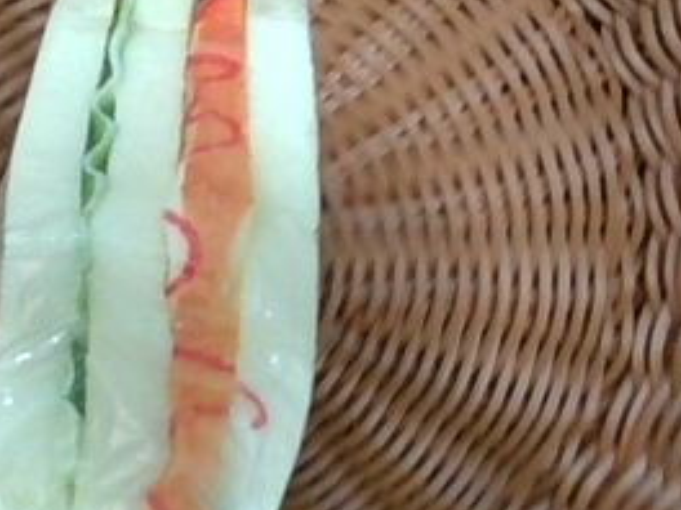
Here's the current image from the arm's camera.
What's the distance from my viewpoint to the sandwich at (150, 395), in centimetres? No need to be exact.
14 centimetres
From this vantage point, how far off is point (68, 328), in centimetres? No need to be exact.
14 centimetres
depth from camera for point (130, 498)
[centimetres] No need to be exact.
13 centimetres
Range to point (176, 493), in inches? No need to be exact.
5 inches
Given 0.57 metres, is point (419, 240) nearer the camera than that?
yes
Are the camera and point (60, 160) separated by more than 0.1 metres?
yes
